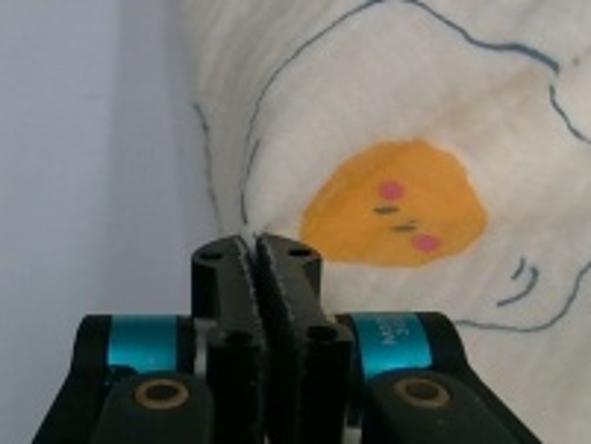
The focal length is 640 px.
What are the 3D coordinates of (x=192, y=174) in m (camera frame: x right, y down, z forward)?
(-0.026, -0.012, 0.160)

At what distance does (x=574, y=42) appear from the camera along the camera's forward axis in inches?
6.27

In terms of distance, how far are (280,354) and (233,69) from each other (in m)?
0.09

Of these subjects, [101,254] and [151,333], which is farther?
[101,254]

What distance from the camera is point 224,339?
0.250ft

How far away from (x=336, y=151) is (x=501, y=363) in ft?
0.17

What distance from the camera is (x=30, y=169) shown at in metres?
0.16

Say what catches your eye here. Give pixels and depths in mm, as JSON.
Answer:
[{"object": "cloth", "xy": [477, 92], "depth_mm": 149}]

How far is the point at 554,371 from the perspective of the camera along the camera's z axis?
0.12 metres

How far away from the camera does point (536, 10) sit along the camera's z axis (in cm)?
16.3

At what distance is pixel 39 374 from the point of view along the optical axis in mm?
134

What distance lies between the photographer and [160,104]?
16.9 centimetres

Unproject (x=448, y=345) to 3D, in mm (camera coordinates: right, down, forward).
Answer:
(17, 14, 77)

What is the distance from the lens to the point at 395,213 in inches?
5.29

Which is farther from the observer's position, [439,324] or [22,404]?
[22,404]

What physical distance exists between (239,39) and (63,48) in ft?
0.19

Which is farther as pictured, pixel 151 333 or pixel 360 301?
pixel 360 301
